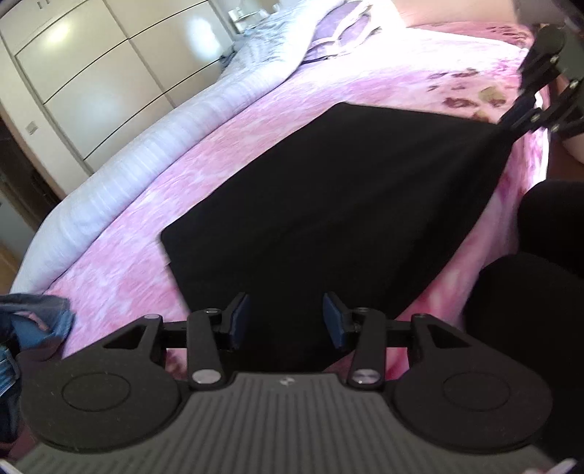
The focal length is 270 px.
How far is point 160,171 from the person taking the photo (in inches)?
26.92

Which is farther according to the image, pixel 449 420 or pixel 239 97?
pixel 239 97

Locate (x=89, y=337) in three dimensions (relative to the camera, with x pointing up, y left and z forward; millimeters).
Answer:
(-151, 315, 315)

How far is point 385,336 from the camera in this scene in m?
0.081

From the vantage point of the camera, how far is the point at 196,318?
9.6 cm

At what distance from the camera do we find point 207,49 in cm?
142.0

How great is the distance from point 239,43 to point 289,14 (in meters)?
0.611

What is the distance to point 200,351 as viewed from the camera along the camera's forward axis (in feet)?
0.237

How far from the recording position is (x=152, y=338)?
7.5cm

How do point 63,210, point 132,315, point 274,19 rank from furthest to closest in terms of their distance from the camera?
1. point 274,19
2. point 63,210
3. point 132,315

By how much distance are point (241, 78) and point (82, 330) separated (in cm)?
83.4

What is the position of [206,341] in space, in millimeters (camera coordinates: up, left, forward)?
(-32, 27, 79)

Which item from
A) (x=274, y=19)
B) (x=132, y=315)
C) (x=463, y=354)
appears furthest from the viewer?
(x=274, y=19)

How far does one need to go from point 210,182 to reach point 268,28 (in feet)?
3.011

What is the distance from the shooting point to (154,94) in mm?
1377

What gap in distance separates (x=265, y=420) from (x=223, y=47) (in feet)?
6.649

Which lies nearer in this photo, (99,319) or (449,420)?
(449,420)

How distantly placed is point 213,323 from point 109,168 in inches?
30.81

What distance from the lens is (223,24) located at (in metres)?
1.384

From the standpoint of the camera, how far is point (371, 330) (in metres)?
0.085

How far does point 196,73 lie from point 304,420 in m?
1.926

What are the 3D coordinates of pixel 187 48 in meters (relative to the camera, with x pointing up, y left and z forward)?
(1.276, 0.684, 1.353)
